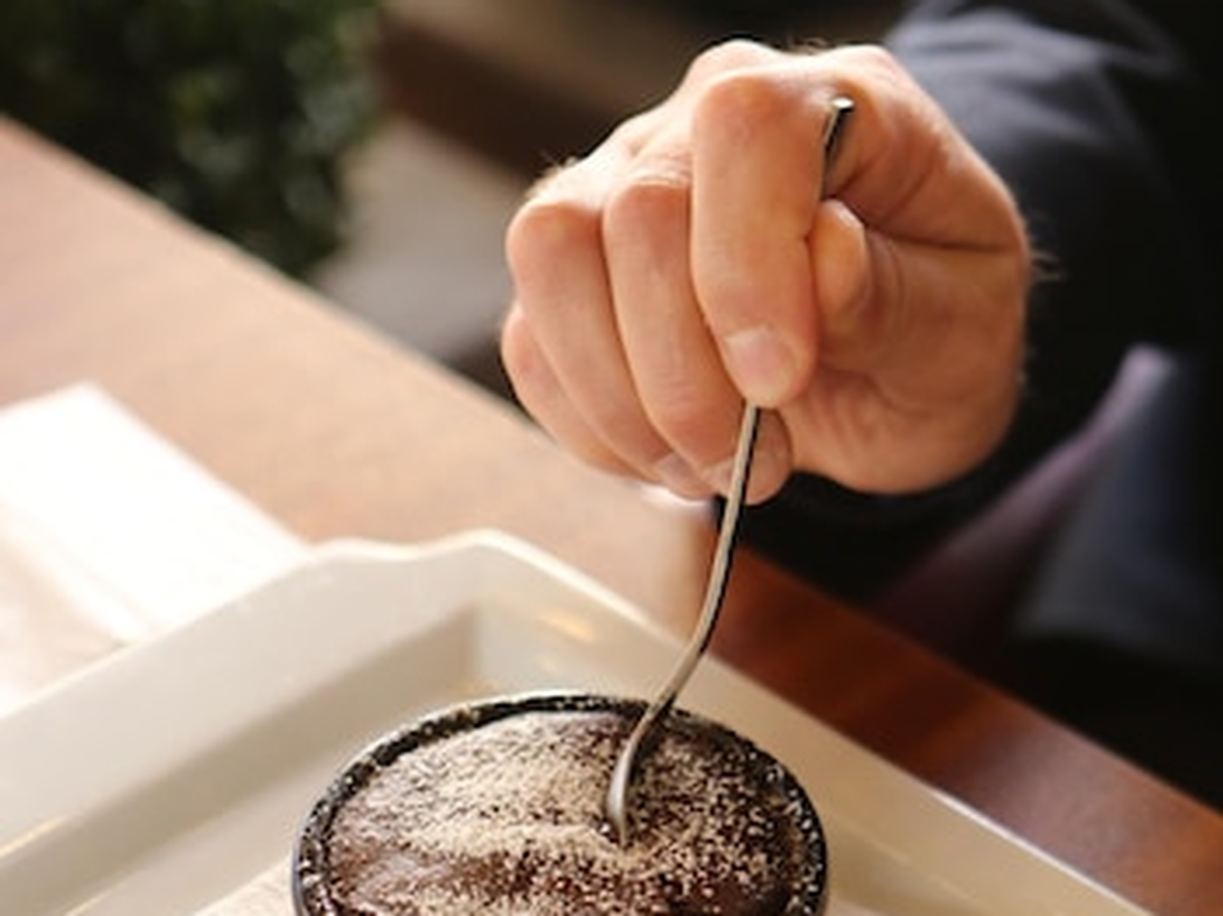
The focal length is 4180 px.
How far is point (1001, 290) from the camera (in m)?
0.88
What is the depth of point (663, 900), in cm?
73.8
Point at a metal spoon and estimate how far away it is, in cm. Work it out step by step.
Pixel: (719, 565)
Opposite edges: (621, 844), (851, 106)
Size in pixels = sqrt((851 - 621)^2 + (844 - 106)^2) = 773 px
Real size ≈ 14.3 cm
Depth = focal length * real size / size in pixels = 4180 * 14.3 / 773 = 77.3 cm
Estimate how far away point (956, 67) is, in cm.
97.6
